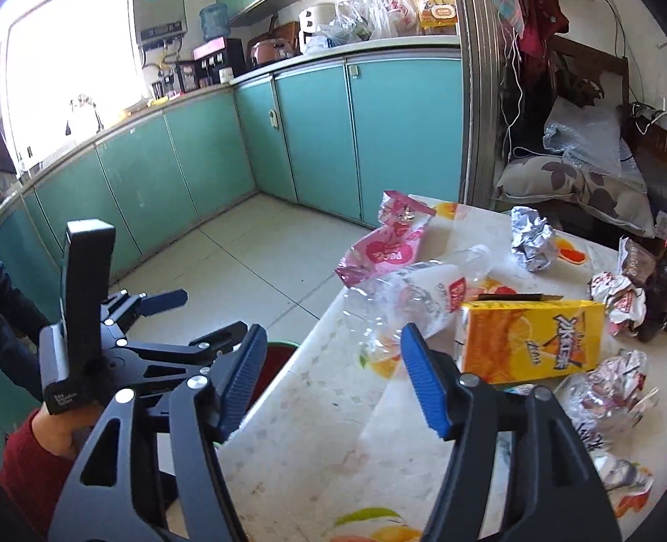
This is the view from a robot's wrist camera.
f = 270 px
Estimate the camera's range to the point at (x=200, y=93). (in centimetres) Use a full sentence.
From the lens, the point at (x=200, y=93) is about 107.7cm away.

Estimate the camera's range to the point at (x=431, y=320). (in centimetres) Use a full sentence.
From the lens, the point at (x=431, y=320) is about 17.2cm away.

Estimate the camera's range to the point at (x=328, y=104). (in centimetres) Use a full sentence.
From the lens, the point at (x=328, y=104) is about 88.1cm away.

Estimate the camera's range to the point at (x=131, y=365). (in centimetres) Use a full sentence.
From the lens, the point at (x=131, y=365) is about 11.6cm away.

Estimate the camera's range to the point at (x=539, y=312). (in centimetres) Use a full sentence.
From the lens, the point at (x=539, y=312) is about 14.5cm away.

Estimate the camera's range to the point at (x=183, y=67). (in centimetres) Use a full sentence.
From the lens, the point at (x=183, y=67) is about 112.5cm away.

